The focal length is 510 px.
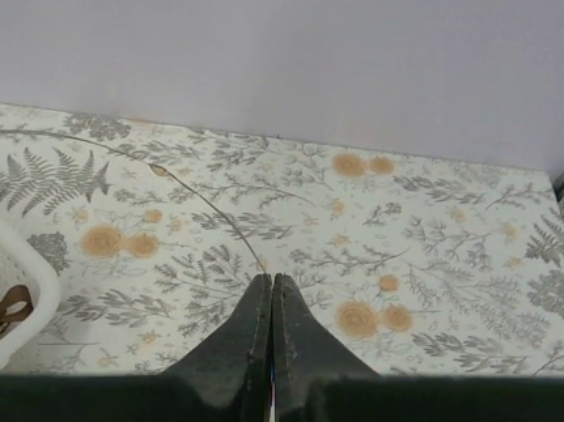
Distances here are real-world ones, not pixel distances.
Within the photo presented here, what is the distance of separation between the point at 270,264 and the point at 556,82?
0.356 meters

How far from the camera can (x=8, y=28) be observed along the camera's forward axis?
538mm

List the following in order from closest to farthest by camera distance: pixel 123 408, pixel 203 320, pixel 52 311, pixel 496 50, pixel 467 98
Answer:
pixel 123 408
pixel 52 311
pixel 203 320
pixel 496 50
pixel 467 98

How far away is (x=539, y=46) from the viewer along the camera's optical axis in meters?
0.509

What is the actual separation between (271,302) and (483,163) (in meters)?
0.586

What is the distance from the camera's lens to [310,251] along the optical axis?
531 millimetres

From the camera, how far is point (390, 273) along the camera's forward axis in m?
0.524

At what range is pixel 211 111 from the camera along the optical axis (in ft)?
1.994

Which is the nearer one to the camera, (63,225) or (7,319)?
(7,319)

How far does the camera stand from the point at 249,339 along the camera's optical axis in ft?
0.311

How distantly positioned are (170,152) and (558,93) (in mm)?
431

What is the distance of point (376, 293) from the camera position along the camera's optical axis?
0.508m

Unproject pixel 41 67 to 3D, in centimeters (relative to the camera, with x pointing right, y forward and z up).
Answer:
(-27.1, 57.5, 16.2)

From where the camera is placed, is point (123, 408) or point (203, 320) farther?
point (203, 320)

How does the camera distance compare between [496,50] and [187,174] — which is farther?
[187,174]

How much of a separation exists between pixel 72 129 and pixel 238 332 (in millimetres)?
573

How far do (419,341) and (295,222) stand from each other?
0.175 metres

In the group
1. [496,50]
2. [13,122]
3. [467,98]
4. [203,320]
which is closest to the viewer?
[203,320]

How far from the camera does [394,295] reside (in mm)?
508

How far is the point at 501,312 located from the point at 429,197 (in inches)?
6.02

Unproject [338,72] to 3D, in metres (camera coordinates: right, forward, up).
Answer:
(0.060, 0.551, 0.148)

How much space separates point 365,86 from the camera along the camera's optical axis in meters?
0.564

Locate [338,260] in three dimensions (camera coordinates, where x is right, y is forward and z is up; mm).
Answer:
(58, 527, -51)
